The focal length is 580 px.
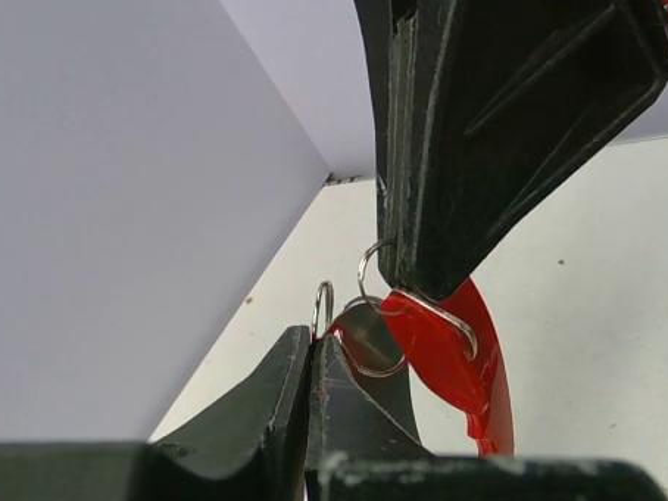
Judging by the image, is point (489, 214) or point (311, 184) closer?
point (489, 214)

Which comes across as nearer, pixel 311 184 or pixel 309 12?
pixel 309 12

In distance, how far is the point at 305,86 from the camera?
936 millimetres

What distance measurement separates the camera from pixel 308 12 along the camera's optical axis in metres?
0.829

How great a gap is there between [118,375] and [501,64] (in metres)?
0.698

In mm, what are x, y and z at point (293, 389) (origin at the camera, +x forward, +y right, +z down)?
(101, -7, 25)

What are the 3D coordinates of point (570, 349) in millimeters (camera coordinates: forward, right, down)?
(519, 214, 90)

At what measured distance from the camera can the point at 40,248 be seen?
2.170 feet

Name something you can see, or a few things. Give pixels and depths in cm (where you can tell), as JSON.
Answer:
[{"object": "keyring", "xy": [467, 367]}, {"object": "key", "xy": [371, 345], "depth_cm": 17.0}]

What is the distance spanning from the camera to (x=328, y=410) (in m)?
0.091

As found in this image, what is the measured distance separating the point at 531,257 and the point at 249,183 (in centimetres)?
45.8

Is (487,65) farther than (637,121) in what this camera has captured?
No

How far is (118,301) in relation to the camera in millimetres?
731

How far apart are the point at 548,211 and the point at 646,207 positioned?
10.4 centimetres

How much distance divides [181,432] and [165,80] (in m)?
0.788

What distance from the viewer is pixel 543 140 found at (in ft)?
0.467

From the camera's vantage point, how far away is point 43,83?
672 mm

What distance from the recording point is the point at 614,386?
1.548 feet
